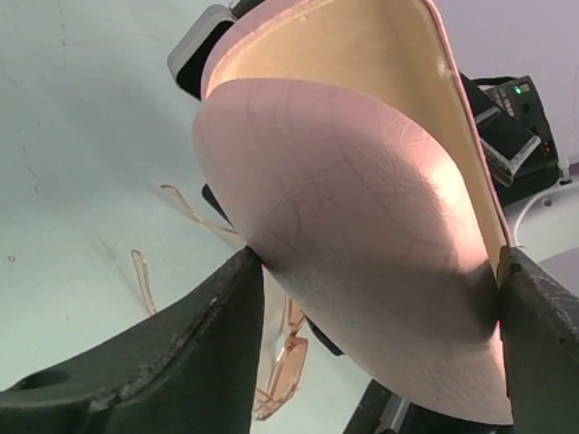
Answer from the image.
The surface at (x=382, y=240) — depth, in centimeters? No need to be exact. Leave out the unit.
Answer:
12
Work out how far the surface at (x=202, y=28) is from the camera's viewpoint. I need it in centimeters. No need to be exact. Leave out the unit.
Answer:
29
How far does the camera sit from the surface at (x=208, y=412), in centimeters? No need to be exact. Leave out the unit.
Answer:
10
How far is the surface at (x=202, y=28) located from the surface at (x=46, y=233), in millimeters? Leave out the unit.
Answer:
192
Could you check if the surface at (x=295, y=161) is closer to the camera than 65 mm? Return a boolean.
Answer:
False
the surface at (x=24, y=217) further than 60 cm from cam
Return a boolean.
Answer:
False
